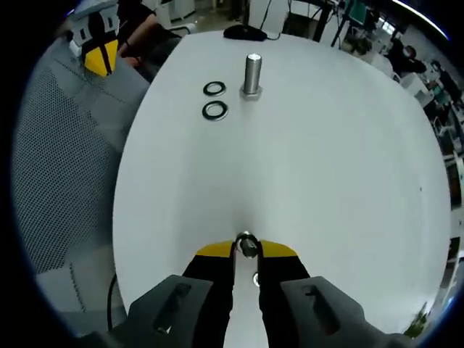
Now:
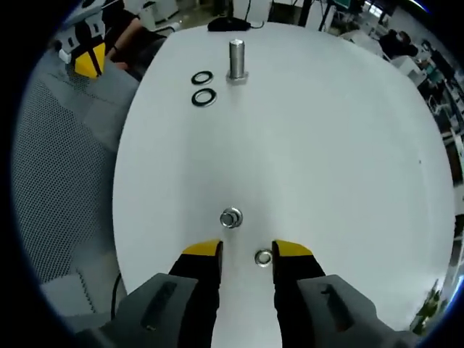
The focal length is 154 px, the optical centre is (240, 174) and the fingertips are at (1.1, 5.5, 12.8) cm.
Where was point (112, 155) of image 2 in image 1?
[117, 155]
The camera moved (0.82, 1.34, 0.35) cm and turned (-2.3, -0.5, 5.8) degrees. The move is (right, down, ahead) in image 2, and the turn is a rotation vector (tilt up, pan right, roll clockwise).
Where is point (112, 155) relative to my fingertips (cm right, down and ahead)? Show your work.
In image 1: (117, 155)
Lens distortion: too large to triangulate
Estimated depth ~ 18.8 cm
Right of the camera ~ -21.2 cm
Down from the camera ~ -3.2 cm
From the fingertips = (right, down, depth) - fingertips = (-21.2, -3.2, 18.8) - (1.1, 5.5, 12.8) = (-22.3, -8.7, 6.0) cm
Between the fingers? no
